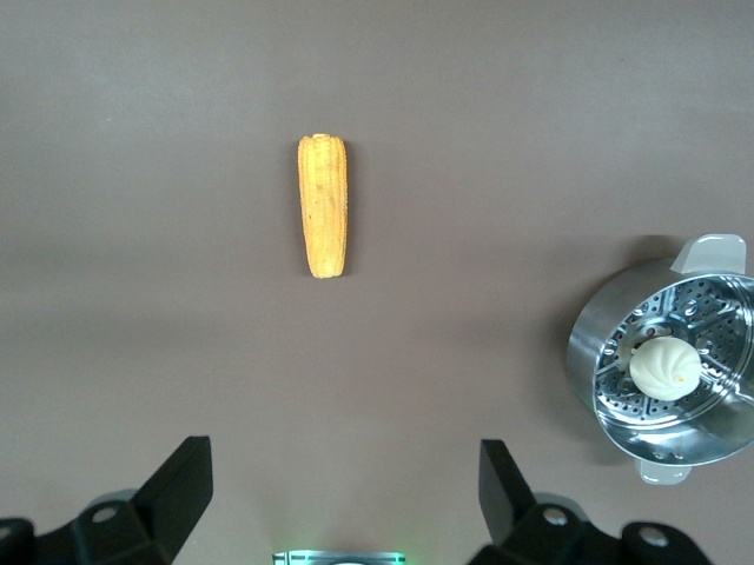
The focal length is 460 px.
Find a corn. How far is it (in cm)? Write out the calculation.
Pixel: (323, 204)
Endpoints: (322, 134), (322, 278)
Size in pixels = 278 - 134 = 144 px
True size ~ 15.4 cm
Depth = focal length * true size / size in pixels = 460 * 15.4 / 144 = 49.2 cm
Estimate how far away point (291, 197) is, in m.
0.524
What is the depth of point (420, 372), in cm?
58.9
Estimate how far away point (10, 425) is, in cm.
61.0
